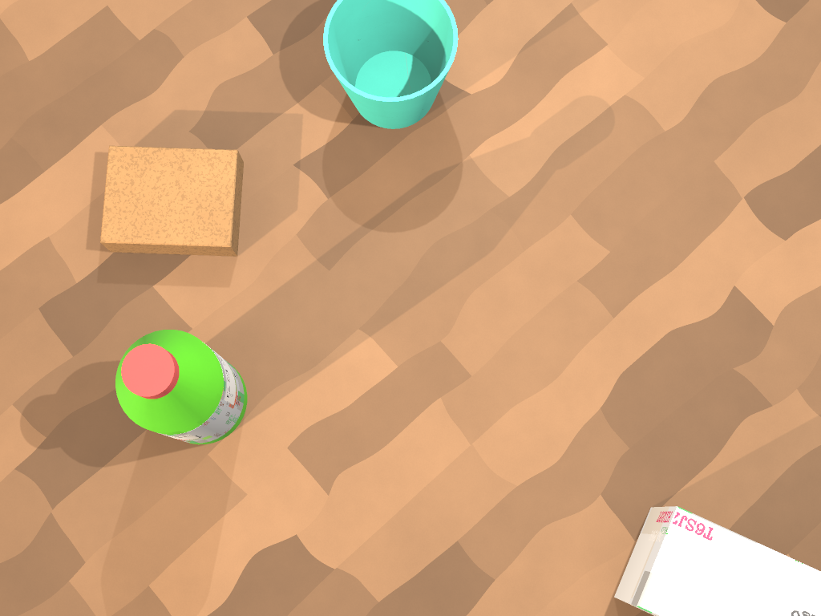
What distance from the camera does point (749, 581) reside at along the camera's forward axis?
0.68 metres

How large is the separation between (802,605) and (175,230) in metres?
0.48

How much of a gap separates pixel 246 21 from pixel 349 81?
10.1cm

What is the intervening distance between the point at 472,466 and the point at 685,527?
15.6cm

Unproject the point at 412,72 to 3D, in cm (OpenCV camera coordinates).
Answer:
(0.1, -17.5, 81.9)

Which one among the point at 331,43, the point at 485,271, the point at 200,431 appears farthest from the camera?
the point at 485,271

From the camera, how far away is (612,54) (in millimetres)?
825

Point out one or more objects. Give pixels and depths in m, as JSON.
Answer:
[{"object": "cup", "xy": [390, 55], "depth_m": 0.822}, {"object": "box", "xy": [172, 200], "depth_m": 0.776}]

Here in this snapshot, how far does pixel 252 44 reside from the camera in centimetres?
82.9

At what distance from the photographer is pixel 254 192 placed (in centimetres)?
80.7

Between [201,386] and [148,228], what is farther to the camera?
[148,228]

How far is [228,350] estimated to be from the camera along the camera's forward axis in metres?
0.79

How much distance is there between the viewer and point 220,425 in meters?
0.72

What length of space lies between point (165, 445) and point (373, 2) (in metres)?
0.34

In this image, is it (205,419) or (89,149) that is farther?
(89,149)

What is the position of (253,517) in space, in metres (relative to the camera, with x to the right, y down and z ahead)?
(-0.108, 0.145, 0.764)

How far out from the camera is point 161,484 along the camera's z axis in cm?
76.9

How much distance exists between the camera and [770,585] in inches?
26.56
